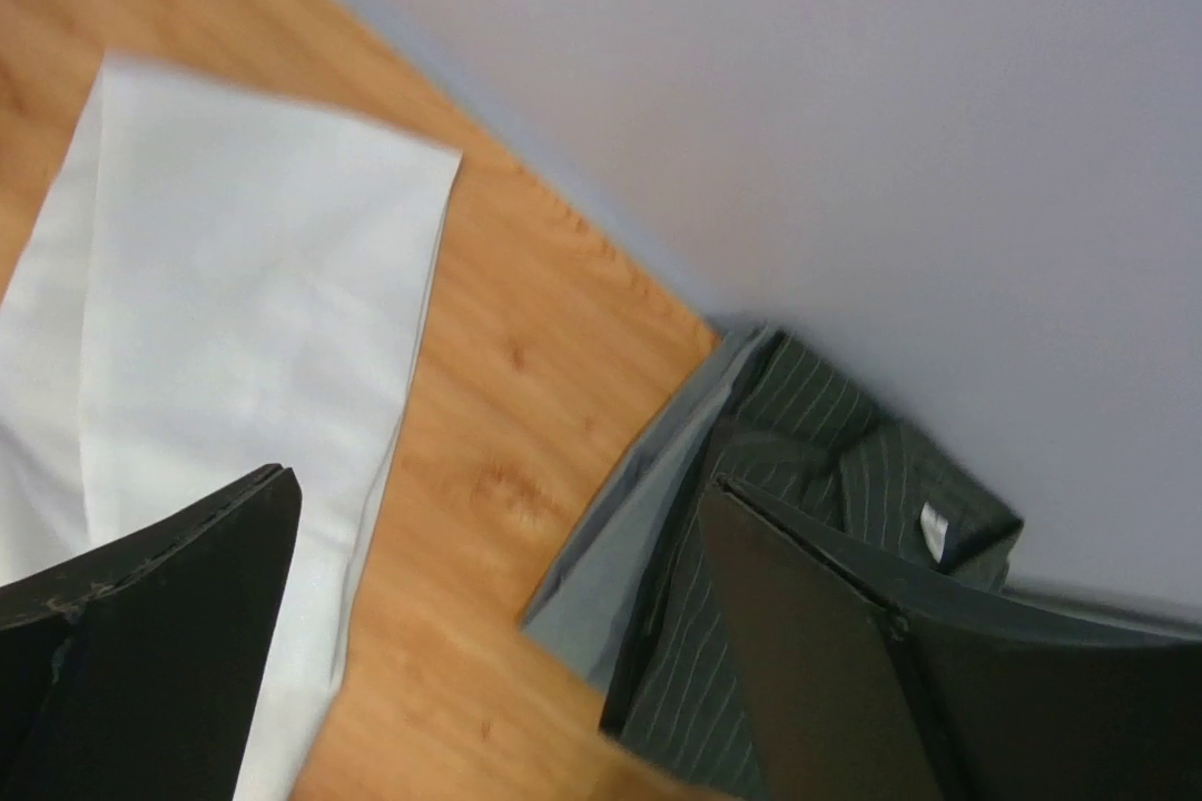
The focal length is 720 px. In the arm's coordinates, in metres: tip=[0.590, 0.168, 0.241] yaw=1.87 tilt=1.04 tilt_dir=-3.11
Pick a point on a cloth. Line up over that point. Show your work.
Cloth: pixel (195, 354)
Spot straight below the gripper: (320, 475)
Error right in the picture ≈ -0.057 m
Error up in the picture ≈ 0.055 m
Picture right, in the arm's axes = (cos(yaw), sin(yaw)) = (cos(1.87), sin(1.87)) = (-0.295, 0.956)
Picture up, in the arm's axes = (-sin(yaw), cos(yaw)) = (-0.956, -0.295)
Move = error right × picture right + error up × picture up = -0.057 × (-0.295, 0.956) + 0.055 × (-0.956, -0.295) = (-0.036, -0.071) m
New position = tip + move = (0.590, 0.168) + (-0.036, -0.071) = (0.554, 0.097) m
Length of the move = √((-0.036)² + (-0.071)²) = 0.080 m
Already lined up (within 0.02 m)? 0.080 ≥ 0.02, so no
